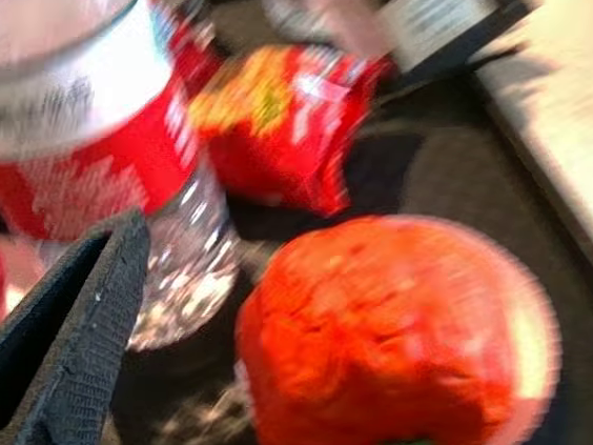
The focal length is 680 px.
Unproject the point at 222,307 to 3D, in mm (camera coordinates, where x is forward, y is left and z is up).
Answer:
(263, 28, -32)

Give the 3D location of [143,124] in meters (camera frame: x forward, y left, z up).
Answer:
(0.200, 0.043, 0.028)

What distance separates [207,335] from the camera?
0.839 ft

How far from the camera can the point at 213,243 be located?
24.6 cm

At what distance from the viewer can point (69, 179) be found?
0.647 feet

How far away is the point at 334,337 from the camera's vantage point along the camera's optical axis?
15.9 cm

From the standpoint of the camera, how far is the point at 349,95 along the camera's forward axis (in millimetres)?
291

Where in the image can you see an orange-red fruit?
[394,346]

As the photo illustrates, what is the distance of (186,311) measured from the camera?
248 millimetres

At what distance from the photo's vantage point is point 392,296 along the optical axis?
160 mm

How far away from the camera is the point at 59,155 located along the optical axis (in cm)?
19.1
